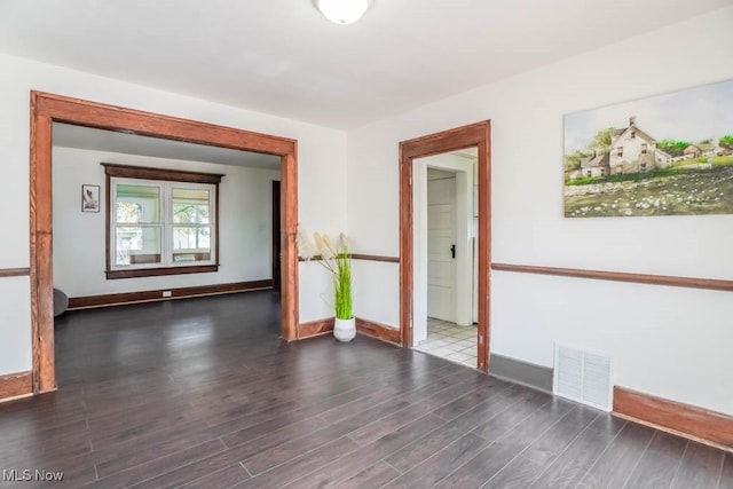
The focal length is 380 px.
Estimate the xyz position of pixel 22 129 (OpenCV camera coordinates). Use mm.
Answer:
(-2502, -833, 2754)

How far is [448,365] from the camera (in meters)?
3.46

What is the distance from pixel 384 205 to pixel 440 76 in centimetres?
159

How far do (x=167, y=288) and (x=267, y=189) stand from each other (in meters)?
2.72

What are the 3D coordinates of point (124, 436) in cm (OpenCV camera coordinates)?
(-143, 113, 223)

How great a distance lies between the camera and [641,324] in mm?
2445

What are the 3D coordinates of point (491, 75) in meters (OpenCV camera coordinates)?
(1.01, -1.37, 3.06)

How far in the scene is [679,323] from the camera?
7.55 feet

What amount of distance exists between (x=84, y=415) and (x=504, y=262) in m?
3.24

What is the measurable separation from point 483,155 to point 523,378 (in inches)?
73.7

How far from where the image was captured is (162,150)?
19.9 ft

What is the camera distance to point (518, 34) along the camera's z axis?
7.94ft

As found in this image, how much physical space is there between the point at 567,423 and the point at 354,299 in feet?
8.98

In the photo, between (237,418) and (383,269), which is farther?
(383,269)

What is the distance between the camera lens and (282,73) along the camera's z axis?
9.87 feet

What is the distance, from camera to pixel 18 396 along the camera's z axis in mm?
2740

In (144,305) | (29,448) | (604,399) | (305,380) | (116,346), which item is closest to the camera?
(29,448)

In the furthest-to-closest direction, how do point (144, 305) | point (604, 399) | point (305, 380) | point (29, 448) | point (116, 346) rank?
point (144, 305), point (116, 346), point (305, 380), point (604, 399), point (29, 448)

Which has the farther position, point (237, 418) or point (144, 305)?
point (144, 305)

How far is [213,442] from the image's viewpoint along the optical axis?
2184mm

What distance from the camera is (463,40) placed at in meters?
2.49

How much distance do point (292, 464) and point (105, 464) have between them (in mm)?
964
